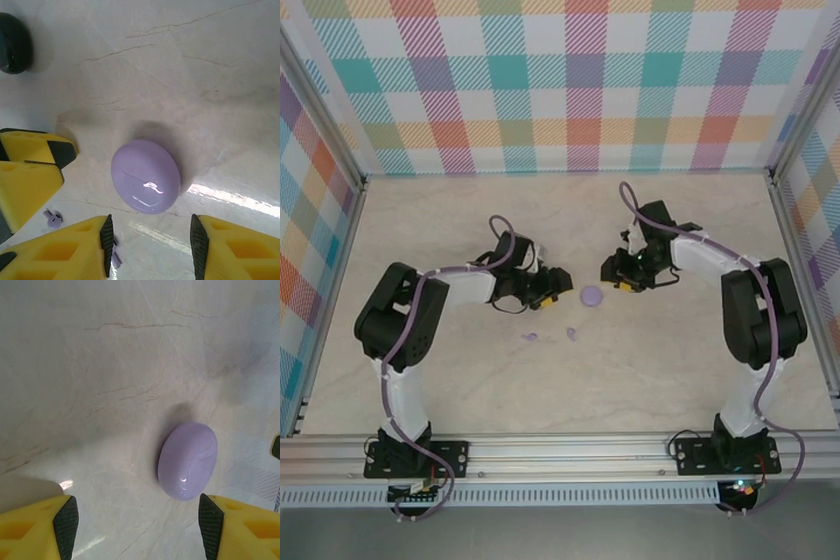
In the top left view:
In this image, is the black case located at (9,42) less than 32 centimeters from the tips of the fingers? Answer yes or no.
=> Yes.
